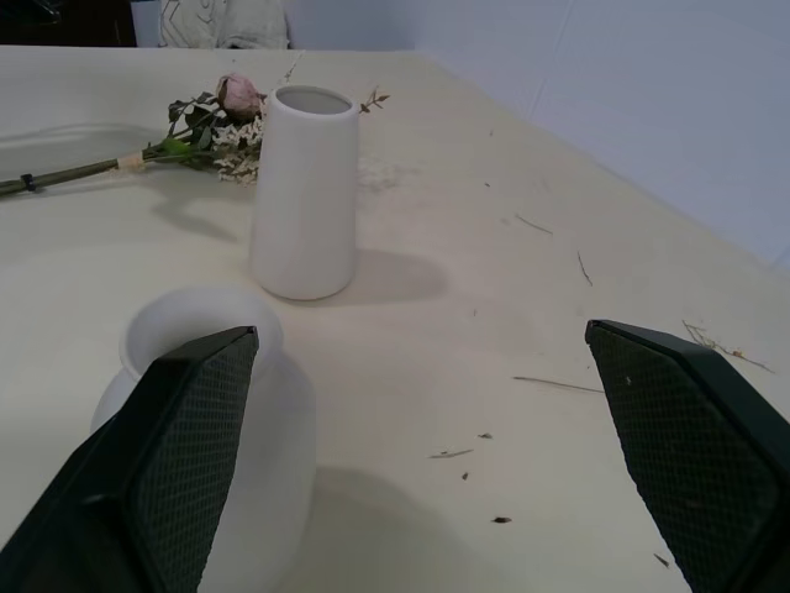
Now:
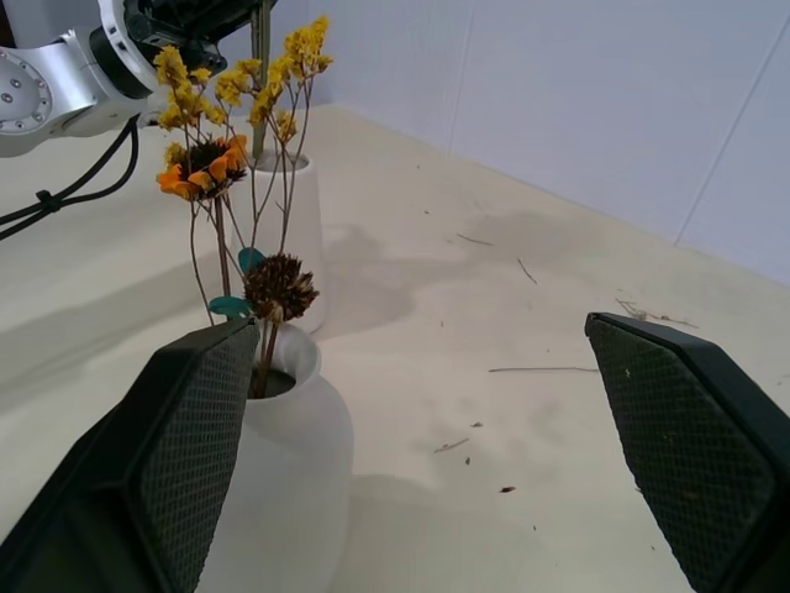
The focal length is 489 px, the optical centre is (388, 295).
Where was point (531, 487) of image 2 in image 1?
[529, 521]
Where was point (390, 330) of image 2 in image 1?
[416, 309]
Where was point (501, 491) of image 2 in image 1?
[494, 520]
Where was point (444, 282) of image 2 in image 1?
[489, 266]
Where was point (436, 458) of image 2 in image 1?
[430, 466]
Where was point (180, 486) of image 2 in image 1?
on the gripper
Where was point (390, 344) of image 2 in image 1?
[412, 325]
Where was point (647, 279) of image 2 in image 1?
[723, 304]
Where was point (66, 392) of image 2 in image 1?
[68, 313]
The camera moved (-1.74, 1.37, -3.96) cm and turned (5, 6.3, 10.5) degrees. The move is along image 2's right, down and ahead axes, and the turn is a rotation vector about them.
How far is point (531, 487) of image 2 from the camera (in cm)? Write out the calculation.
In image 1: (529, 521)
Lens distortion: small
Corrected for the turn = (529, 521) rotated by (-5, -6.3, -10.5) degrees = (520, 541)
Parallax in y = 541 - 487 = 54 px
Pixels from centre = 541 - 295 = 246 px
Depth = (focal length * move down - pixels from centre * move ahead) / parallax = (489 * 1.37 - 246 * (-3.96)) / 54 = (669.93 - (-974.16)) / 54 = 1644.09 / 54 = 30.4 cm
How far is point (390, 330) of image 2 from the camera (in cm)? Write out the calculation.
In image 1: (416, 309)
Lens distortion: small
Corrected for the turn = (416, 309) rotated by (-5, -6.3, -10.5) degrees = (368, 351)
Parallax in x = 368 - 390 = -22 px
Pixels from centre = 368 - 388 = -20 px
Depth = (focal length * move right - pixels from centre * move ahead) / parallax = (489 * (-1.74) - (-20) * (-3.96)) / (-22) = (-850.86 - 79.2) / (-22) = -930.06 / (-22) = 42.3 cm
